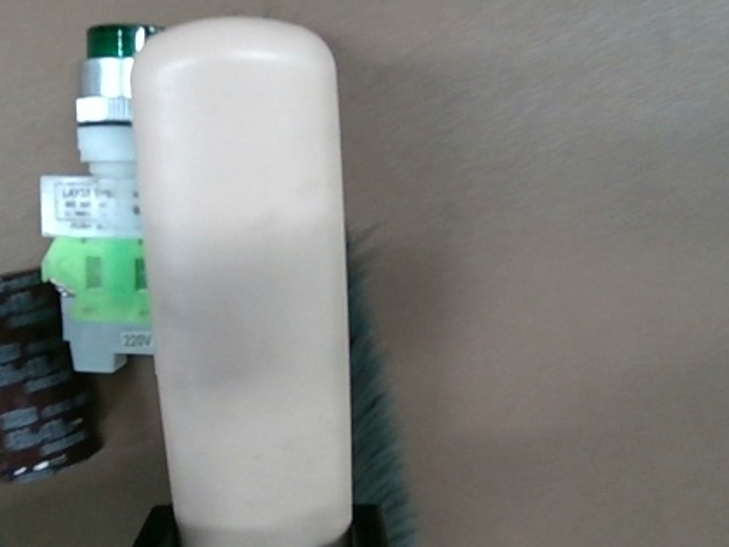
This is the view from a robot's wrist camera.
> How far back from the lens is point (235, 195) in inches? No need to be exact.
About 5 in.
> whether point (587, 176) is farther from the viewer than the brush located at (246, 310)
yes
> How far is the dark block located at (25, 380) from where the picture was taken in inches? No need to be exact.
Maybe 6 in.
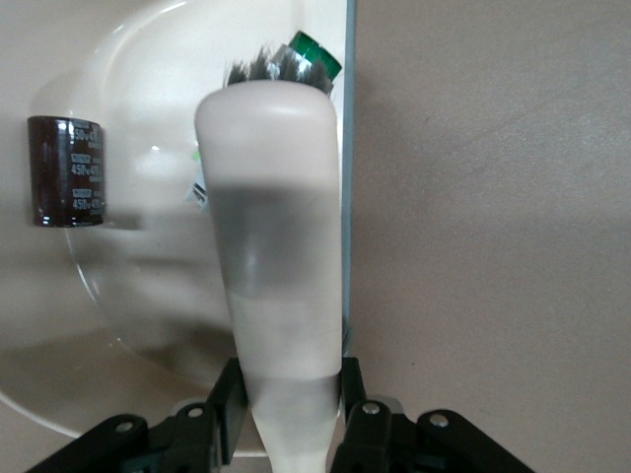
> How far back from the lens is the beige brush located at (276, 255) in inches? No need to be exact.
About 5 in.
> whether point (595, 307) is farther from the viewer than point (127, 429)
yes
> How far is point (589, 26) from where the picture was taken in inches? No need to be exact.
Maybe 6 in.
